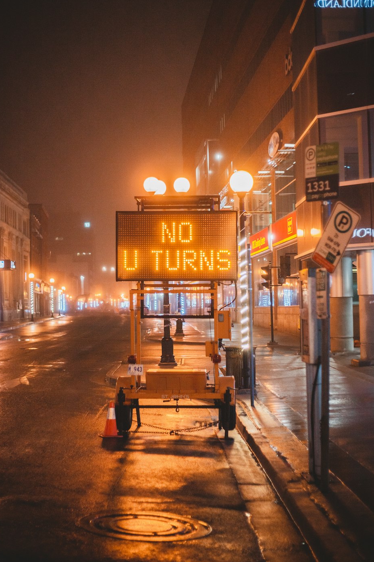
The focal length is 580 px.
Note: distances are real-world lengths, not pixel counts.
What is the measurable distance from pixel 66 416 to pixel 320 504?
20.0 ft

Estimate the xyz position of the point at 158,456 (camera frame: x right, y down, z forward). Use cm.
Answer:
(-38, 234, 779)

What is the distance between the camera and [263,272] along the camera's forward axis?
1435 inches

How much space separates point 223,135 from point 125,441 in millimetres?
48304

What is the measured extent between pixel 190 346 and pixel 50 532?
2116 centimetres

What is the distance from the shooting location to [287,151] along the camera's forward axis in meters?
30.7

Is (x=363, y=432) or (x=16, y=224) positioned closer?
(x=363, y=432)

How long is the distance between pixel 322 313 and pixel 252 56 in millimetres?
37758

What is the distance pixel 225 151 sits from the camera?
52.4 metres

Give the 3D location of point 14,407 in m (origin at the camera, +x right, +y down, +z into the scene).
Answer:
(-3.38, 2.47, 11.31)

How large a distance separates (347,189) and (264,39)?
22.5m

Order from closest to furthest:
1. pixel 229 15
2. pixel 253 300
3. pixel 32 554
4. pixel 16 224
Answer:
1. pixel 32 554
2. pixel 253 300
3. pixel 229 15
4. pixel 16 224

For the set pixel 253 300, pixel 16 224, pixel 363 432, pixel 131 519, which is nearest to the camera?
pixel 131 519

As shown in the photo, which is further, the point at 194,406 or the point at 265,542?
the point at 194,406

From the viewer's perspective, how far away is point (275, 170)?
33.9m

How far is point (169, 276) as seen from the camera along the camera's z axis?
8787 mm

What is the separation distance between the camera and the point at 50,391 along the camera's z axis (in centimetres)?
1354

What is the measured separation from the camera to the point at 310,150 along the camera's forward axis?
667 cm

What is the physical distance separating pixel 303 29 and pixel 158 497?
56.8 feet

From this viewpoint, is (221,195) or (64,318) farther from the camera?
(64,318)

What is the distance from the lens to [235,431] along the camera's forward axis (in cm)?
963

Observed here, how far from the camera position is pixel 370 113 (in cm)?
1674

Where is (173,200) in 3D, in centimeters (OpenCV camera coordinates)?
(-22, -128, 918)
